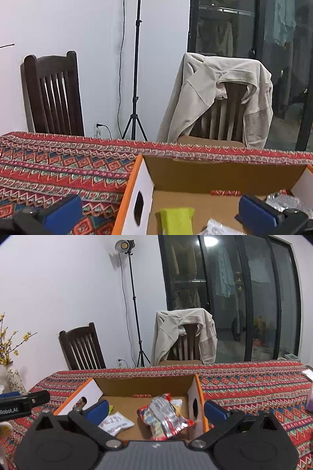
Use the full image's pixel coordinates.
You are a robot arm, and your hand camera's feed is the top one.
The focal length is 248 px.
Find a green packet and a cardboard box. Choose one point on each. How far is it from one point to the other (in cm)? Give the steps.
Green packet: at (178, 231), depth ≈ 31.6 cm
Cardboard box: at (137, 203), depth ≈ 33.5 cm
Offset across the image ≈ 6.6 cm
Depth offset = 33.5 - 31.6 = 1.9 cm
Total distance = sqrt(offset across the image^2 + depth offset^2) = sqrt(6.6^2 + 1.9^2) = 6.9 cm
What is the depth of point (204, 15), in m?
1.895
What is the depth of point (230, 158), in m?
0.600
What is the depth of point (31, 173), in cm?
46.3
